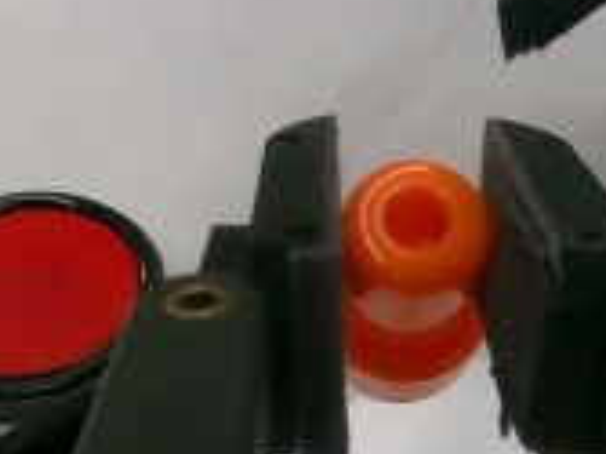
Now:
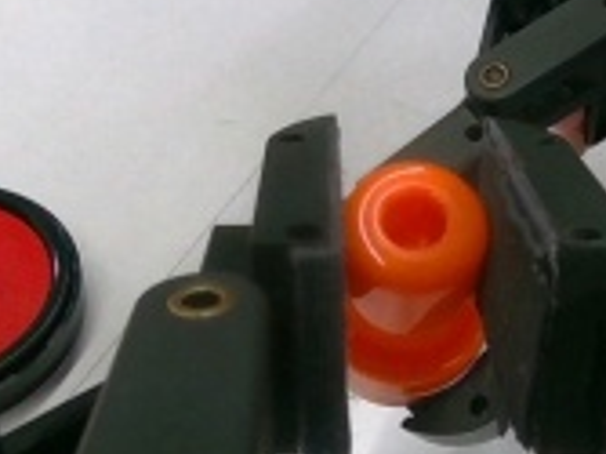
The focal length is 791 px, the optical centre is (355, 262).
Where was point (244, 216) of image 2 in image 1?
hidden
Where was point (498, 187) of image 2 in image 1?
on the gripper
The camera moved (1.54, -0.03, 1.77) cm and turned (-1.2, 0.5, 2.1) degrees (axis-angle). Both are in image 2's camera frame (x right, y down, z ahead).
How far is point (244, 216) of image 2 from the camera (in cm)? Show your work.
Match in image 1: hidden, so can't triangulate
Depth by eye ≈ 23.3 cm
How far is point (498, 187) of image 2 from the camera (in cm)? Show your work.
Match in image 1: it moves with the camera, so can't triangulate
Depth by eye ≈ 9.6 cm
